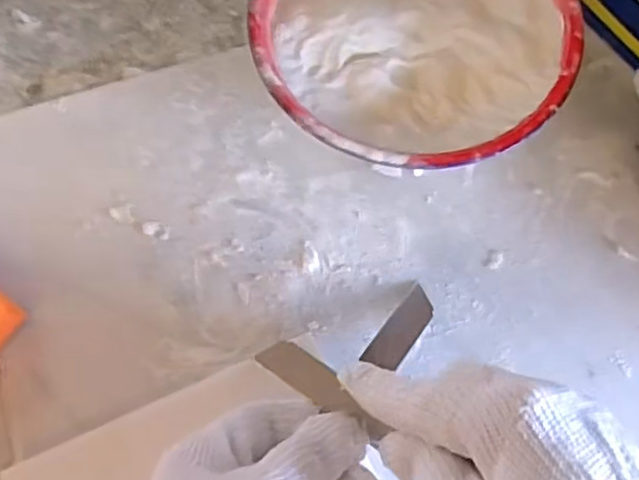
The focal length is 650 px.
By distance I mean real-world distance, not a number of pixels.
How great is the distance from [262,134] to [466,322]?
0.503ft

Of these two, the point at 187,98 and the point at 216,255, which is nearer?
the point at 216,255

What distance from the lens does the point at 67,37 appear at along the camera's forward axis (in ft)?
1.35

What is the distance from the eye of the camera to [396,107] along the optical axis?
339mm

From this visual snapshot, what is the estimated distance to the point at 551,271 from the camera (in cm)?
33.3

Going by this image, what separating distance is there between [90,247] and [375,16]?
0.19 metres

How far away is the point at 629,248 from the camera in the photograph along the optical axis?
1.096 feet

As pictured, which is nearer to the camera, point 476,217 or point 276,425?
point 276,425

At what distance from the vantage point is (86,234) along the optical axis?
35.5 centimetres

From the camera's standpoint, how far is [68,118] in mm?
380

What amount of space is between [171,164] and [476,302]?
180 millimetres

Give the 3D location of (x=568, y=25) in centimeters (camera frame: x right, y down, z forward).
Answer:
(13.1, -11.2, 33.4)

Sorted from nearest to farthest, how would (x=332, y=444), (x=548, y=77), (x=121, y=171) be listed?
(x=332, y=444) → (x=548, y=77) → (x=121, y=171)

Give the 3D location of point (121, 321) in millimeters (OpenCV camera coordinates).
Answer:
(-97, 41, 335)

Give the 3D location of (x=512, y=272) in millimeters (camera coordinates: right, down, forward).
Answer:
(102, 17, 335)

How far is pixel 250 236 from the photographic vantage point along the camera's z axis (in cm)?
35.1

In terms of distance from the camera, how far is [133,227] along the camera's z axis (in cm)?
35.7

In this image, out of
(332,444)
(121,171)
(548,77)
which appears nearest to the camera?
(332,444)

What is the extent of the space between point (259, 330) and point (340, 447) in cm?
8.9

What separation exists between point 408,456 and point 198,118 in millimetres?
223

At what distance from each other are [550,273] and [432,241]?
0.212 feet

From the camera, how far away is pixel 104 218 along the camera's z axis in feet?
1.18
